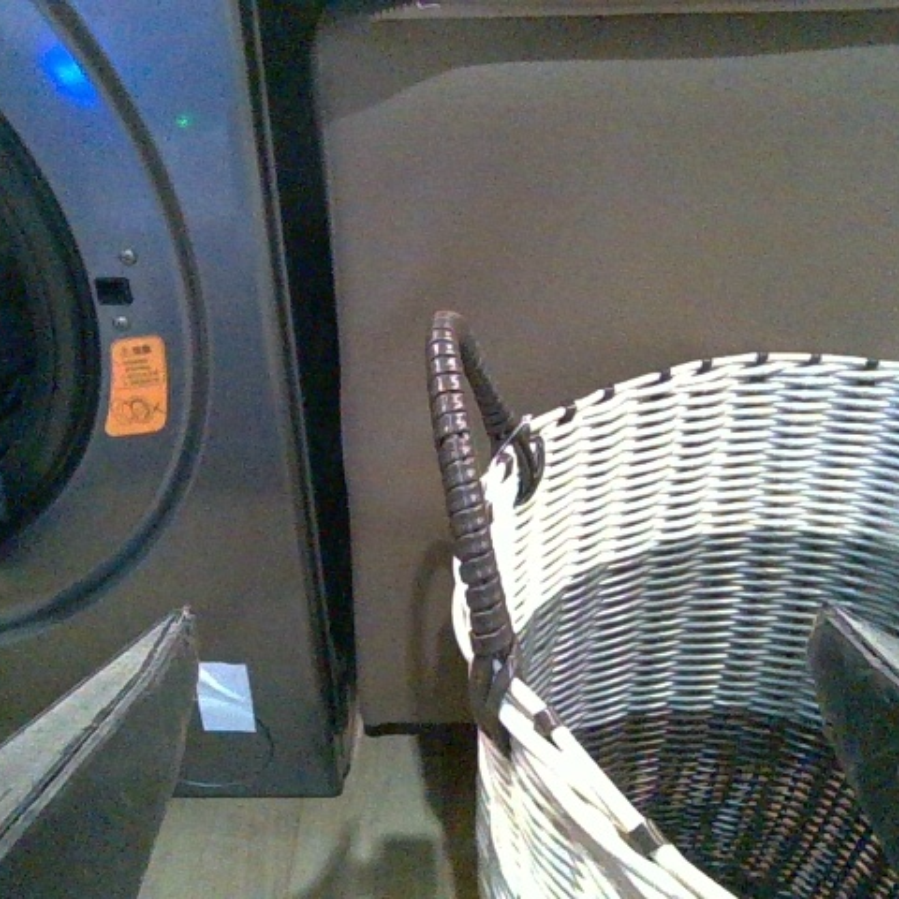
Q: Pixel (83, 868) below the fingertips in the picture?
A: yes
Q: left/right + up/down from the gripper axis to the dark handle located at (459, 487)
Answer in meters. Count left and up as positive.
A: [-0.001, -0.042]
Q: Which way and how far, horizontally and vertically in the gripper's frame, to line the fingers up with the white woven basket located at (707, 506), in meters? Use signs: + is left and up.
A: [-0.164, -0.185]
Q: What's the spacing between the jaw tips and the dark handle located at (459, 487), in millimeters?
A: 110
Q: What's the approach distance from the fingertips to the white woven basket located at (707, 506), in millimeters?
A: 306
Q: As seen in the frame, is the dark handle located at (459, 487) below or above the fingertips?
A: above
